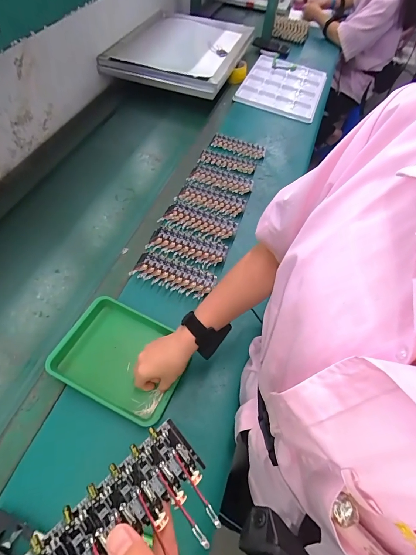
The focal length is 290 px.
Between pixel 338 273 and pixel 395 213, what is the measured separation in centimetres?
5.5

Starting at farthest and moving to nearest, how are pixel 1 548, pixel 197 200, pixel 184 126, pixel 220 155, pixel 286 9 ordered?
pixel 286 9 > pixel 184 126 > pixel 220 155 > pixel 197 200 > pixel 1 548

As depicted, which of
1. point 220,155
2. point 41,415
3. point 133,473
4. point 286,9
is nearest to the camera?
point 133,473

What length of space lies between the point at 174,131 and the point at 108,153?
0.827ft

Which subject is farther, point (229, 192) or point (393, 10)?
point (393, 10)

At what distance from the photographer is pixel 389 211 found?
7.78 inches

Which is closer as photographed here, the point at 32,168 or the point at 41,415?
the point at 41,415

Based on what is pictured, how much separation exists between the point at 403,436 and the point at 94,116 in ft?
3.512

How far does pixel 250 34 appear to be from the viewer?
42.86 inches

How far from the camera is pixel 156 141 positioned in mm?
961

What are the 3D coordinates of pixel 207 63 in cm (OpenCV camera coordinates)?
(-0.1, -75.4, 101.3)

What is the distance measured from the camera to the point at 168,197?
2.442ft

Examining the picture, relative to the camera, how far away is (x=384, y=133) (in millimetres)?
218

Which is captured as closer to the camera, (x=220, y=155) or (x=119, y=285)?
(x=119, y=285)

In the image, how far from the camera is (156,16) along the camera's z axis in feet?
3.791

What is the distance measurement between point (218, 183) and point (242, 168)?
0.103 m

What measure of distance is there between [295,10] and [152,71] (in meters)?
0.913

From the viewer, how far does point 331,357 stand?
0.705 feet

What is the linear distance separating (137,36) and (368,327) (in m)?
1.333

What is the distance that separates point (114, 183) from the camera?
87.8 cm

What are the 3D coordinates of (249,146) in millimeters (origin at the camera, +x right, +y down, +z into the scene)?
(128, -400, 879)

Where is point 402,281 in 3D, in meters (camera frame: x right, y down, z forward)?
(0.124, 0.003, 0.183)

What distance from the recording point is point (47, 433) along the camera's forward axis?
465mm
